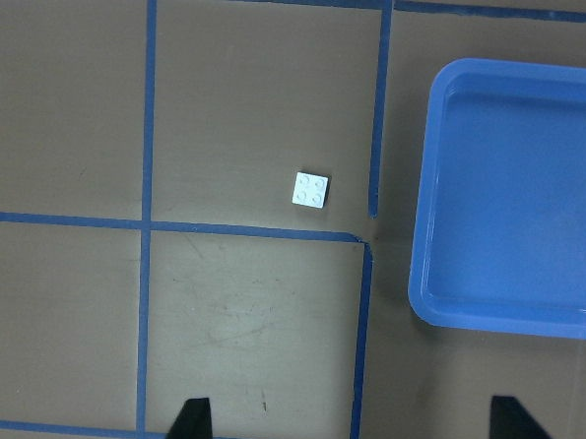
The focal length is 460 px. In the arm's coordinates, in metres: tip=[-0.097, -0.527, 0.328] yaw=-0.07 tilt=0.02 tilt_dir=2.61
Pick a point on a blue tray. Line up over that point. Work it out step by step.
Blue tray: at (522, 251)
Going straight down, the gripper lands at: (335, 261)
Offset right in the picture ≈ 0.200 m
Offset up in the picture ≈ 0.010 m
Picture right, in the arm's axes = (cos(yaw), sin(yaw)) = (cos(-0.07), sin(-0.07)) = (0.998, -0.070)
Picture up, in the arm's axes = (-sin(yaw), cos(yaw)) = (0.070, 0.998)
Move = offset right · picture right + offset up · picture up = 0.200 · (0.998, -0.070) + 0.010 · (0.070, 0.998) = (0.200, -0.004) m
Target = tip + move = (-0.097, -0.527) + (0.200, -0.004) = (0.103, -0.531) m
Length of the move = √(0.200² + (-0.004)²) = 0.200 m
Lined up to begin with (within 0.02 m)? 0.200 ≥ 0.02, so no
